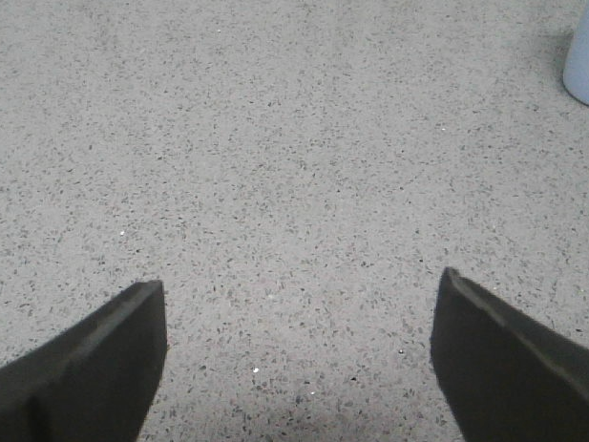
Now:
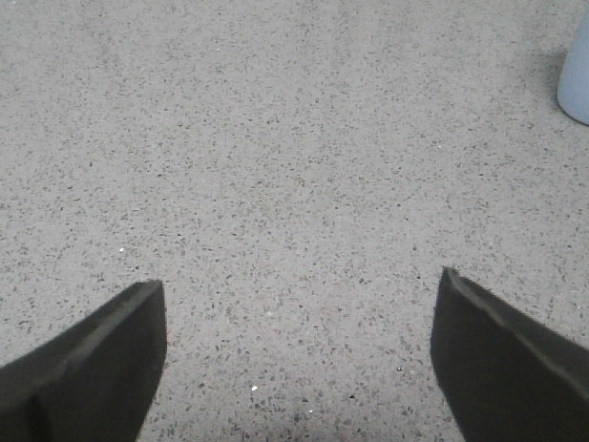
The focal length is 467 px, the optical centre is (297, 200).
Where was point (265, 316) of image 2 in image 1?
[267, 299]
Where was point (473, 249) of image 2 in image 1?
[477, 232]
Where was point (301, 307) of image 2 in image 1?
[302, 290]
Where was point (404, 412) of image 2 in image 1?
[405, 394]
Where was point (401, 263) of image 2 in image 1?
[403, 247]
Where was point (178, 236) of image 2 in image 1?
[179, 219]
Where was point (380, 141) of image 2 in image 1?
[383, 124]
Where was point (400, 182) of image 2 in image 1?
[403, 165]
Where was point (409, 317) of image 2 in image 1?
[411, 300]
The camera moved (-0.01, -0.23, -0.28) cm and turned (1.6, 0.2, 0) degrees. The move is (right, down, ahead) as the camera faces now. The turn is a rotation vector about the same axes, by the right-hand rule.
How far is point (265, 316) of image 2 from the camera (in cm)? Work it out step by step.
Same point in image 1: (267, 299)
Lens distortion: small
Corrected for the turn = (267, 299) rotated by (-1.6, -0.2, 0) degrees = (265, 313)
Disparity in y = 313 - 316 = -3 px, too small to triangulate
Depth by eye ~ 25.9 cm
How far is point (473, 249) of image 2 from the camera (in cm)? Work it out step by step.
Same point in image 1: (477, 232)
Lens distortion: small
Corrected for the turn = (477, 232) rotated by (-1.6, -0.2, 0) degrees = (476, 245)
Disparity in y = 245 - 249 = -4 px, too small to triangulate
Depth by eye ~ 28.8 cm
